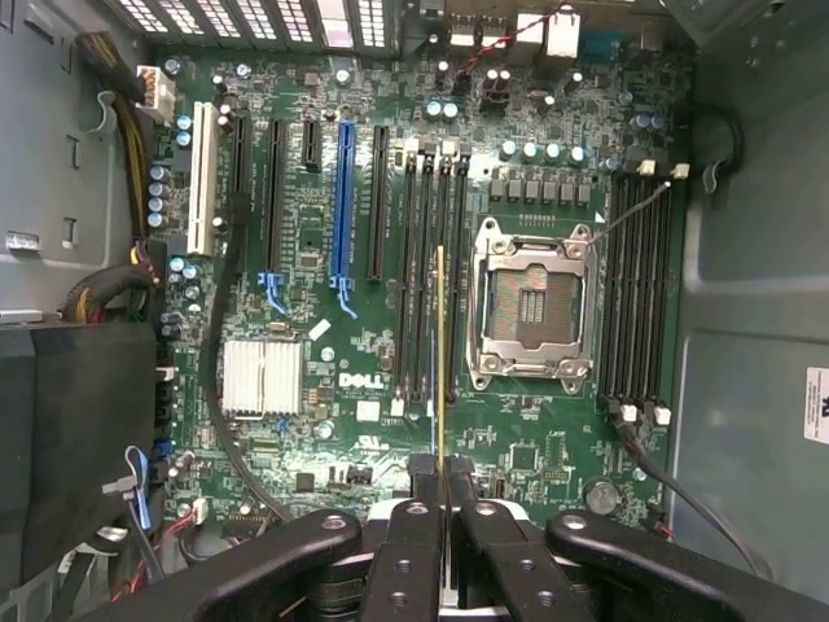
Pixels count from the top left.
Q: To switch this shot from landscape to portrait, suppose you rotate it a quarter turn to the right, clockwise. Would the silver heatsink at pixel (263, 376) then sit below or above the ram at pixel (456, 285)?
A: above
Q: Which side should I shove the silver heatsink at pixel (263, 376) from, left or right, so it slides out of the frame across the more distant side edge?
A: left
